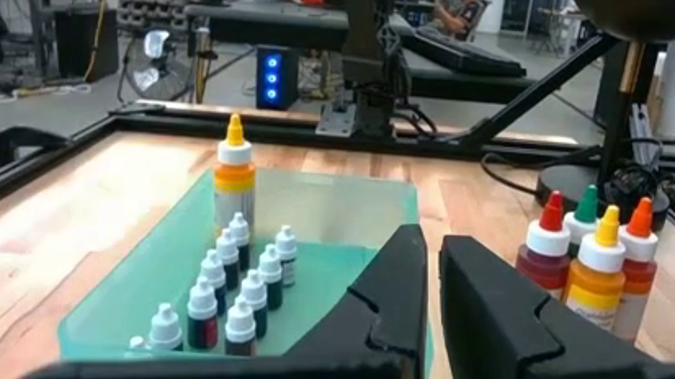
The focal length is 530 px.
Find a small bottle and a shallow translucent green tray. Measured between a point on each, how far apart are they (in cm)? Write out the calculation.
Small bottle: pixel (594, 278), depth ≈ 35.7 cm
Shallow translucent green tray: pixel (344, 211), depth ≈ 58.7 cm
Offset across the image ≈ 19.1 cm
Depth offset = 58.7 - 35.7 = 23.0 cm
Distance = √(offset across the image² + depth offset²) = √(19.1² + 23.0²) = 29.9 cm
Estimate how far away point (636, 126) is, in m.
0.780
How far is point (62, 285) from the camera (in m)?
0.467
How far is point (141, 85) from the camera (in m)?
3.345
